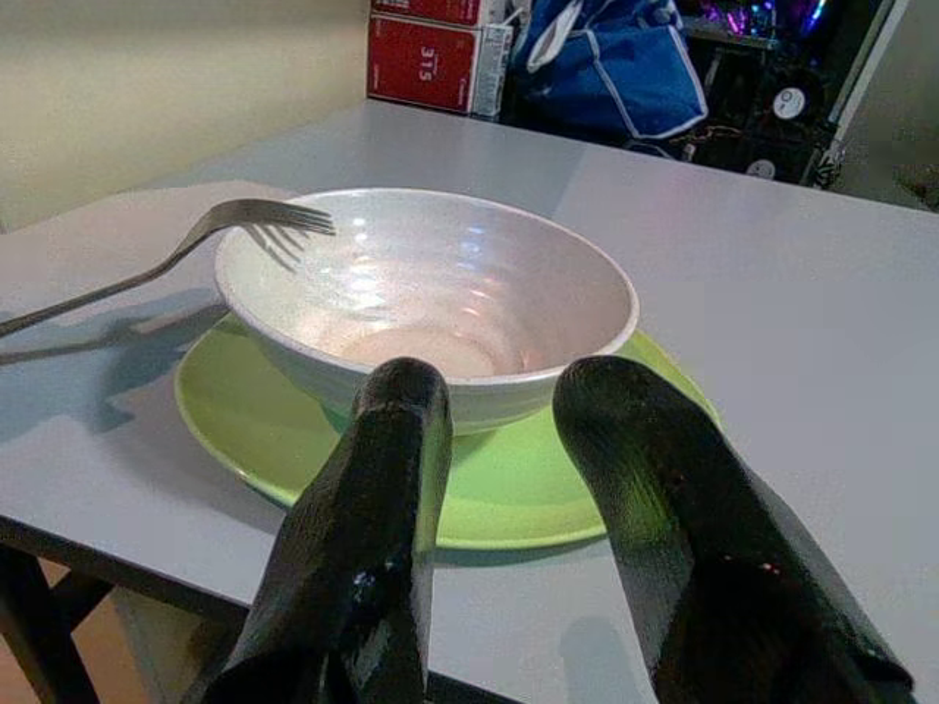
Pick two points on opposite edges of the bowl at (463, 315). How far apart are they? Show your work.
Real size ≈ 14.1 cm
Edges: (216, 277), (626, 340)
Apparent size = √((626 − 216)² + (340 − 277)²) = 415 px
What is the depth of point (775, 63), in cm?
93.5
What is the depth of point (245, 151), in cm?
54.9
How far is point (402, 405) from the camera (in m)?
0.085
